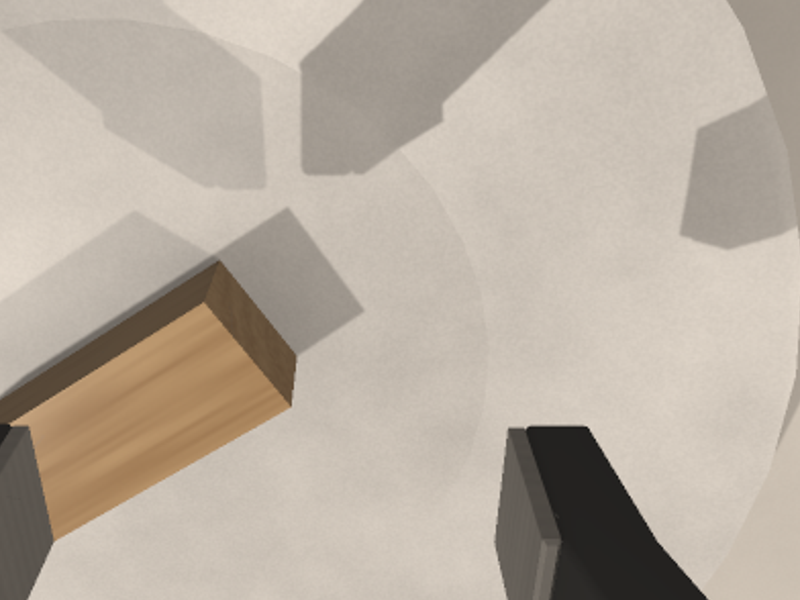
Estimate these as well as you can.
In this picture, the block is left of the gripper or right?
left

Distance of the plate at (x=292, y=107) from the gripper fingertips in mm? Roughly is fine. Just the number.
71

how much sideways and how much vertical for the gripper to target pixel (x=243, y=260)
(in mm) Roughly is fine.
11 to the left and 6 up

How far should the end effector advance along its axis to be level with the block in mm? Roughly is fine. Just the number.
40

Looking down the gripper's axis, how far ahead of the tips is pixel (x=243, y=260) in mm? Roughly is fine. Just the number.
59

